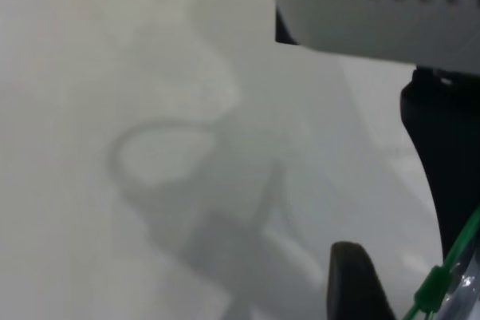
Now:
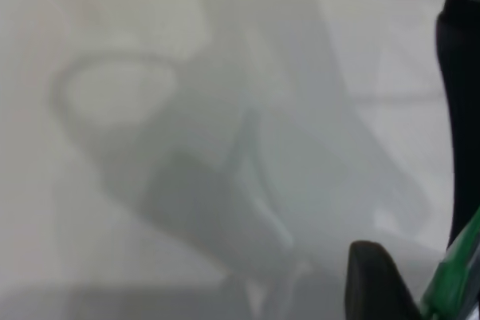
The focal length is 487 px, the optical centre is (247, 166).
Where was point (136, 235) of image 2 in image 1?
[182, 288]
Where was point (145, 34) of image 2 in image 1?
[188, 106]
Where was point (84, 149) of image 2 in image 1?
[137, 211]
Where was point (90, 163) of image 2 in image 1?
[142, 224]
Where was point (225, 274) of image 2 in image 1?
out of view
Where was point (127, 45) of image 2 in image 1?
[173, 116]
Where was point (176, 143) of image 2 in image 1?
[217, 201]
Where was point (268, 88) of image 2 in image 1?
[301, 146]
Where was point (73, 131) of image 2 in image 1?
[127, 195]
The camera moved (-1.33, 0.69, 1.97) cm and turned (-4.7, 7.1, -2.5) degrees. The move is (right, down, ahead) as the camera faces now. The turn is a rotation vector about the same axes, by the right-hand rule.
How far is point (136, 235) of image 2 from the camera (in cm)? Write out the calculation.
In image 1: (182, 288)
Lens distortion: small
With the camera's turn undone = (182, 288) rotated by (4.7, -7.1, 2.5) degrees = (116, 244)
Disparity in x = 116 − 136 = -20 px
Pixels from centre = 116 − 247 = -131 px
Depth = (focal length × move right − pixels from centre × move ahead) ÷ disparity = (487 × (-1.33) − (-131) × 1.97) ÷ (-20) = (-647.71 − (-258.07)) ÷ (-20) = -389.64 ÷ (-20) = 19.5 cm
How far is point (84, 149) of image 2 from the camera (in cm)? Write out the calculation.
In image 1: (137, 211)
Lens distortion: small
With the camera's turn undone = (137, 211) rotated by (4.7, -7.1, 2.5) degrees = (71, 165)
Disparity in y = 165 − 149 = 16 px
Pixels from centre = 165 − 166 = -1 px
Depth = (focal length × move down − pixels from centre × move ahead) ÷ disparity = (487 × 0.69 − (-1) × 1.97) ÷ 16 = (336.03 − (-1.97)) ÷ 16 = 338 ÷ 16 = 21.1 cm
